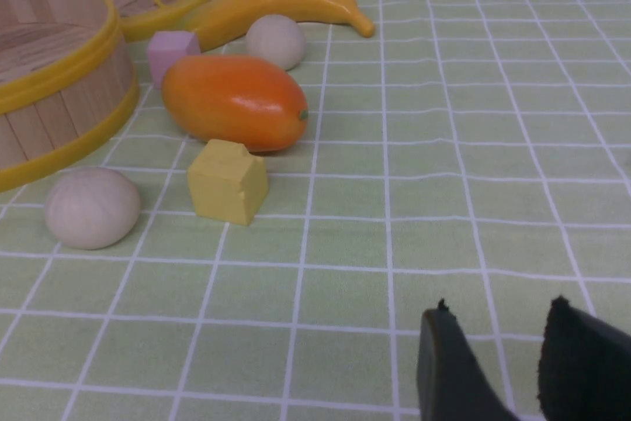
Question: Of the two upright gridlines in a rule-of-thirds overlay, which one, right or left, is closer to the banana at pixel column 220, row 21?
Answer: left

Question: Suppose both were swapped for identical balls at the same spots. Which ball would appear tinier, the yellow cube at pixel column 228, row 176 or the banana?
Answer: the banana

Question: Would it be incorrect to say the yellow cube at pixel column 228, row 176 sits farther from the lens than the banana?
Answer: yes

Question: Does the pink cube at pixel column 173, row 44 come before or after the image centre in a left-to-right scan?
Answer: before

